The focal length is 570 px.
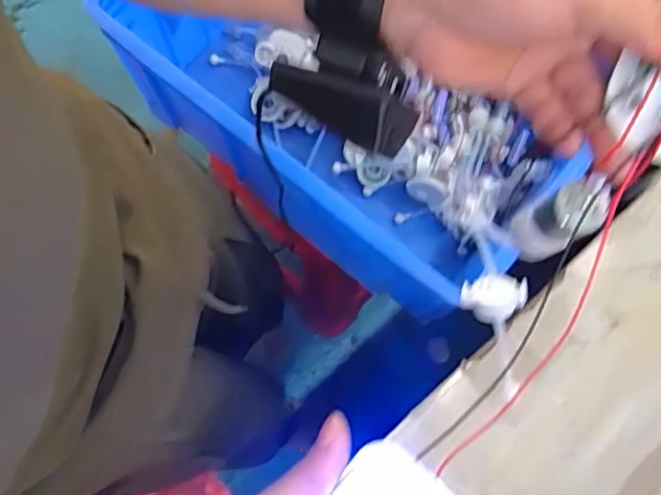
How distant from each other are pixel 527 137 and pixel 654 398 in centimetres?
39.1

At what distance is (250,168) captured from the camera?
0.590 meters

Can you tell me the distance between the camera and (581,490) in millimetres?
525

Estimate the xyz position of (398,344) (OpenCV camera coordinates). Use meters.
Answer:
(0.069, 0.099, 0.587)

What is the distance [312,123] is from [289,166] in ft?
0.750

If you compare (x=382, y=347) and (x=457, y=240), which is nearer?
(x=382, y=347)

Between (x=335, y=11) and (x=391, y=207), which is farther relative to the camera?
(x=391, y=207)

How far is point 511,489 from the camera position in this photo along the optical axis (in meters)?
0.527

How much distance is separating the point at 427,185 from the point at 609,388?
1.038 ft

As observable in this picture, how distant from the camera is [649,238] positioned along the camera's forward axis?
0.565 m

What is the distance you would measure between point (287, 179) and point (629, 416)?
39.0 centimetres

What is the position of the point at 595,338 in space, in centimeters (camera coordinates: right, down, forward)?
(24.5, 8.4, 54.3)

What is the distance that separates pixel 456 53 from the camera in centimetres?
23.2

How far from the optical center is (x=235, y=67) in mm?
841

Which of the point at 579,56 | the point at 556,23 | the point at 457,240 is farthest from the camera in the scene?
the point at 457,240

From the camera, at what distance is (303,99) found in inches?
10.71

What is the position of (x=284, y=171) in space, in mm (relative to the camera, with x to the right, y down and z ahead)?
(-48, -77, 577)

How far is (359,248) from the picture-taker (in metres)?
0.594

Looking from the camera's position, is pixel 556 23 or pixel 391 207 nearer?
pixel 556 23

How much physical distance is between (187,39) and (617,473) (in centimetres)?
74.1

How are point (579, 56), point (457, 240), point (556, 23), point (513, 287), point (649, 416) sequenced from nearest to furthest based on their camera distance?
1. point (556, 23)
2. point (579, 56)
3. point (513, 287)
4. point (649, 416)
5. point (457, 240)

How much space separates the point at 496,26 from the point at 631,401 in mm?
449

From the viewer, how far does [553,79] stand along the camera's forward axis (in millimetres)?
245
